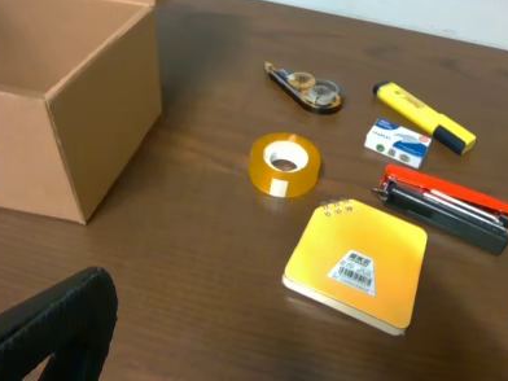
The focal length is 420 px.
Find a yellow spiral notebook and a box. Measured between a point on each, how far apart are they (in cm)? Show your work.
Yellow spiral notebook: pixel (354, 268), depth ≈ 26.5 cm
Box: pixel (397, 141), depth ≈ 36.7 cm
Gap in the image plane ≈ 9.4 cm
Depth gap = 36.7 - 26.5 = 10.2 cm
Straight-line distance = √(gap in the image plane² + depth gap²) = √(9.4² + 10.2²) = 13.9 cm
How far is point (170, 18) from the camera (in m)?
0.519
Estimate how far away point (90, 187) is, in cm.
27.5
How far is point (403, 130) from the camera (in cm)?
38.0
